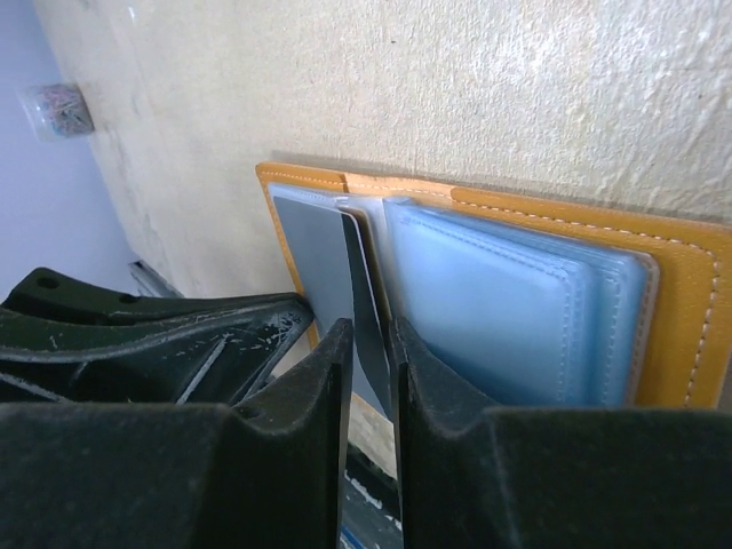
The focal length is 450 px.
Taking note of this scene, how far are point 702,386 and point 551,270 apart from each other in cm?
3.6

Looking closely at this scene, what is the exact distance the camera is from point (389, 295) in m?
0.148

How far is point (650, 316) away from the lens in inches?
3.51

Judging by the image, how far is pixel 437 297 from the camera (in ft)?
0.412

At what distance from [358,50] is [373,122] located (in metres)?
0.019

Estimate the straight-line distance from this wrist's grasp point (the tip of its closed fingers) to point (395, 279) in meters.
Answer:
0.020

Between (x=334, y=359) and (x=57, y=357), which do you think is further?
(x=57, y=357)

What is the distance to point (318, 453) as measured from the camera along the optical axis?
2.45 inches

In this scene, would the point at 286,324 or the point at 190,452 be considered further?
the point at 286,324

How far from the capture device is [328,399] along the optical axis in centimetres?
8.5

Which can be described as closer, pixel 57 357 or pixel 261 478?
pixel 261 478

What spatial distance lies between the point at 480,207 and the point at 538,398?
0.158ft

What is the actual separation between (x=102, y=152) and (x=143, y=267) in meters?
0.186

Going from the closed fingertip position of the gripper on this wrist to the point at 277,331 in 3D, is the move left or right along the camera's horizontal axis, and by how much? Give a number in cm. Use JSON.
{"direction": "left", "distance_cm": 3.9}

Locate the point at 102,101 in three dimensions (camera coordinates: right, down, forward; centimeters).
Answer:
(-25.4, -16.8, 41.6)

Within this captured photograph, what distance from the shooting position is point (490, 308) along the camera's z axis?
0.366ft

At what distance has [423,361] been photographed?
0.337ft

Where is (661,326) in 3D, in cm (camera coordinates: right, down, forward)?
(5.8, 0.9, 8.9)

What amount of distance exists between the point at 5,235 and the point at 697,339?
73.1 centimetres

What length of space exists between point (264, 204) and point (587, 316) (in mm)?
153

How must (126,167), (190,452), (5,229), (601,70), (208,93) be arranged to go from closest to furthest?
1. (190,452)
2. (601,70)
3. (208,93)
4. (126,167)
5. (5,229)

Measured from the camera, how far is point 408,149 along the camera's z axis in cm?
11.8

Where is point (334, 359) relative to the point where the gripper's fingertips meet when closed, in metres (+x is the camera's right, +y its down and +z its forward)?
(-0.008, 0.003, -0.045)

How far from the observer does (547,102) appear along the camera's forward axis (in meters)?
0.084

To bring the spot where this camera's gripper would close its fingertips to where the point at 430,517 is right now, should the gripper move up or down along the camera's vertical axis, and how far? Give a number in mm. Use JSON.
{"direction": "down", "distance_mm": 18}

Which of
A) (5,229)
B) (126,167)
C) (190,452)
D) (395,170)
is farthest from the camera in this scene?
(5,229)

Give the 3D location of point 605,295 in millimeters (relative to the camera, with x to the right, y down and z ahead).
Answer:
(47, 3, 90)
